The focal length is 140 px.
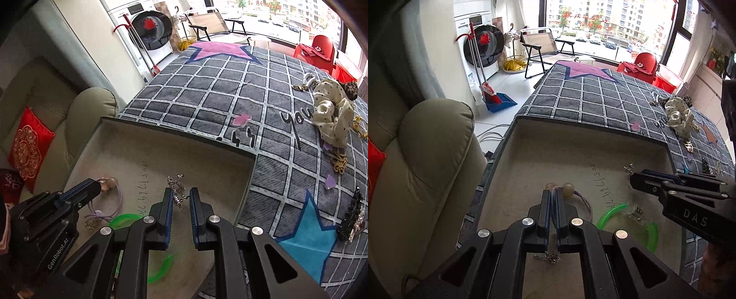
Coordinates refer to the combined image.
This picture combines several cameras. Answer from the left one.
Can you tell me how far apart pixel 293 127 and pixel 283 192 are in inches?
3.40

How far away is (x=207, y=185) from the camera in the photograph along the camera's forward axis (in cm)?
13.1

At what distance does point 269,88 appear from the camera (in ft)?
0.557

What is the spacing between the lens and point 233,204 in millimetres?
116

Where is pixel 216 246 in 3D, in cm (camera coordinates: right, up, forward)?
(2.0, -4.8, 6.4)

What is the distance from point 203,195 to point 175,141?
6.0 cm

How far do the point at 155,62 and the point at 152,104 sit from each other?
1.525 m

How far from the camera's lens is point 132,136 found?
0.169 meters

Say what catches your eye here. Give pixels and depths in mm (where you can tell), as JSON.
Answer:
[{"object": "bedspread", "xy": [207, 96], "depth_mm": 190}, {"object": "dotted cream scrunchie", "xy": [333, 115]}, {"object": "green bangle", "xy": [123, 218]}, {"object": "silver chain", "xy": [175, 183]}, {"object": "lilac beaded hair tie", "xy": [108, 182]}, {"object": "white coil tie", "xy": [308, 80]}]

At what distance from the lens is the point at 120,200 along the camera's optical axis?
5.86 inches

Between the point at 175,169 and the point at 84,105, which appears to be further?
the point at 84,105

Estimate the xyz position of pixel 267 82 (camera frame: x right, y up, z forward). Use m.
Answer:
(0.144, 0.122, 0.175)

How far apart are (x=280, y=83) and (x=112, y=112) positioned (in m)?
0.440

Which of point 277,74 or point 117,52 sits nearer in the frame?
point 277,74

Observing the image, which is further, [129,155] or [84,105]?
[84,105]

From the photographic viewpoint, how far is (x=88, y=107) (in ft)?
1.271

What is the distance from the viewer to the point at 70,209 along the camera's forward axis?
95mm

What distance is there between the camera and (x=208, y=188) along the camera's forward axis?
0.424 ft
